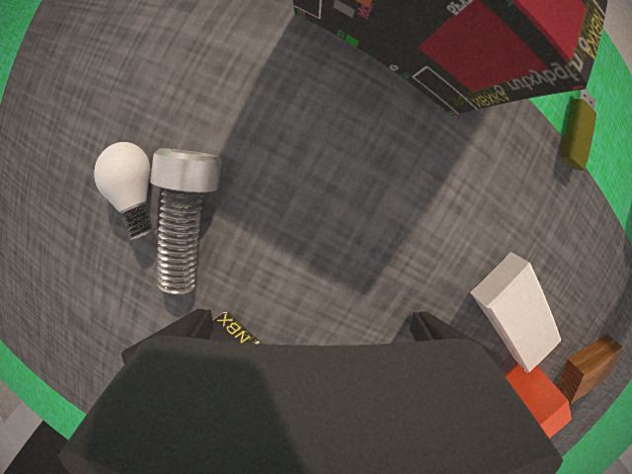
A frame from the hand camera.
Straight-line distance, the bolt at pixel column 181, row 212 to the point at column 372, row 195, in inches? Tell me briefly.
It's about 2.8 inches.

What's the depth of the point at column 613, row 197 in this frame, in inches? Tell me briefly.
That's 4.3 inches.

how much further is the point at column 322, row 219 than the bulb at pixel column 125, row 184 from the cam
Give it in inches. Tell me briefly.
By about 1.0 inches.

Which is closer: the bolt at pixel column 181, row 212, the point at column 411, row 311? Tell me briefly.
The bolt at pixel column 181, row 212 is closer.

